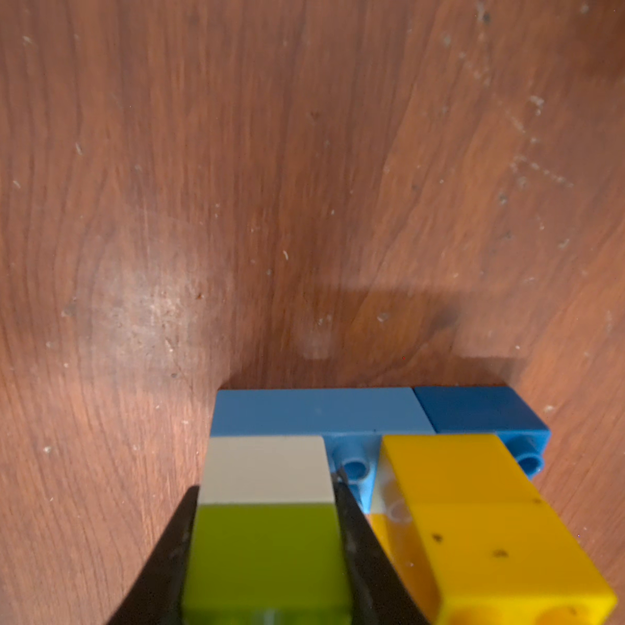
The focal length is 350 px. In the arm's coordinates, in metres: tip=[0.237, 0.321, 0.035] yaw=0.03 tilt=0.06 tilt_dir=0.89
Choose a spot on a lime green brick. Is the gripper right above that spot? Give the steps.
Lime green brick: at (265, 558)
Spot straight below the gripper: (278, 434)
Error right in the image ≈ -0.005 m
Error up in the image ≈ 0.015 m (measured parallel to the ground, though from here the point appears below the landing spot)
Image right, in the arm's axes = (cos(yaw), sin(yaw)) = (cos(0.03), sin(0.03)) = (1.000, 0.030)
Image up, in the arm's axes = (-sin(yaw), cos(yaw)) = (-0.030, 1.000)
Move = error right × image right + error up × image up = -0.005 × (1.000, 0.030) + 0.015 × (-0.030, 1.000) = (-0.005, 0.015) m
New position = tip + move = (0.237, 0.321) + (-0.005, 0.015) = (0.232, 0.336) m
Distance to move = √((-0.005)² + 0.015²) = 0.016 m
Lined up (within 0.02 m)? 0.016 < 0.02, so yes
